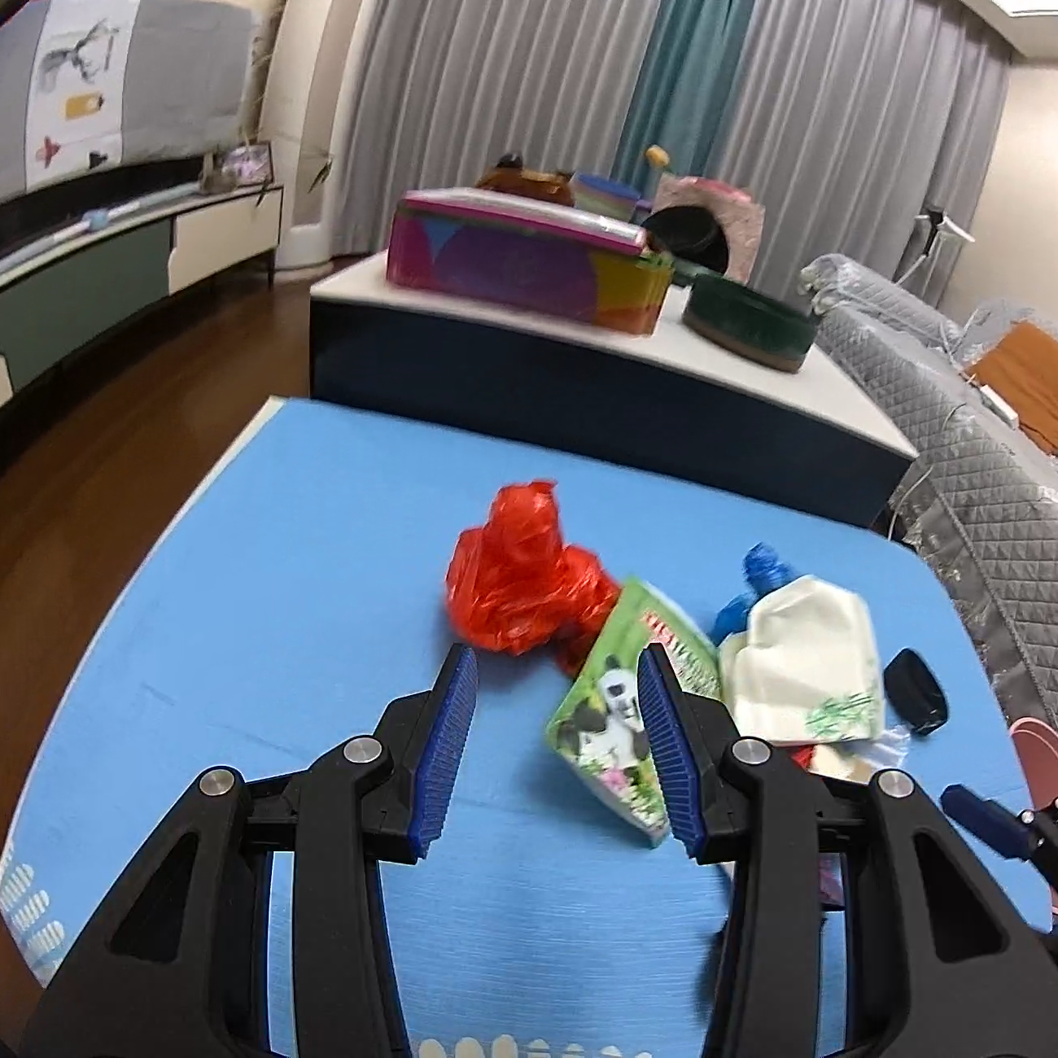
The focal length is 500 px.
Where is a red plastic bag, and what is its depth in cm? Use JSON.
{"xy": [519, 589], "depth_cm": 22.4}
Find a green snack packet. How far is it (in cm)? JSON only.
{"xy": [596, 729], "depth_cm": 19.0}
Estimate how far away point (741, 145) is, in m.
1.541
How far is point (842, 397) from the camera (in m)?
0.470
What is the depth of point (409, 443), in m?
0.384
